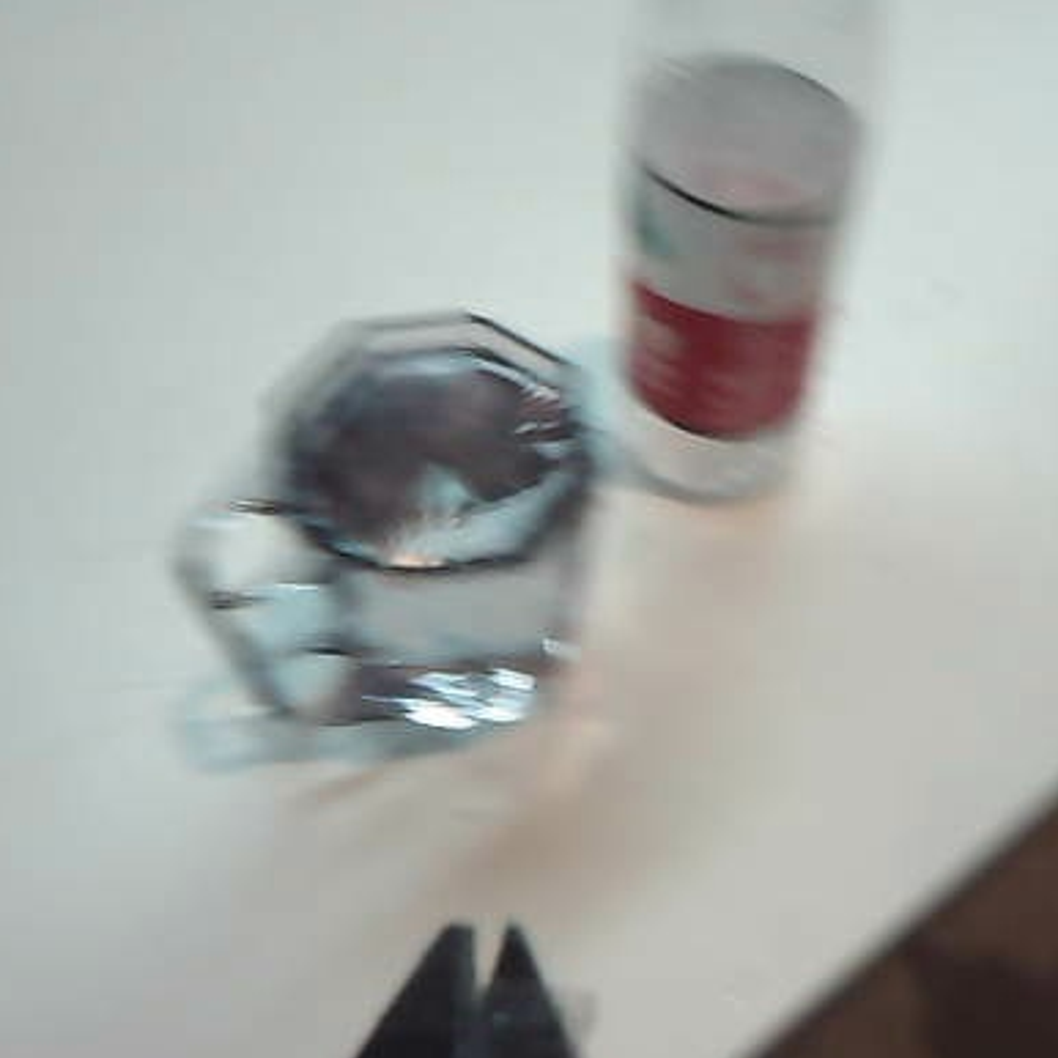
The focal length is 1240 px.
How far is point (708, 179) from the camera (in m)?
0.318
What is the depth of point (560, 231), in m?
0.494
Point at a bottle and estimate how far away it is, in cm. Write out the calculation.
Location: (755, 42)
Edge pixels: (632, 151), (857, 161)
Size in pixels = sqrt((857 - 632)**2 + (161 - 151)**2) = 225 px
Physical size ~ 5.8 cm
Depth = focal length * physical size / size in pixels = 1240 * 5.8 / 225 = 32.0 cm
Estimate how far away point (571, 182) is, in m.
0.512
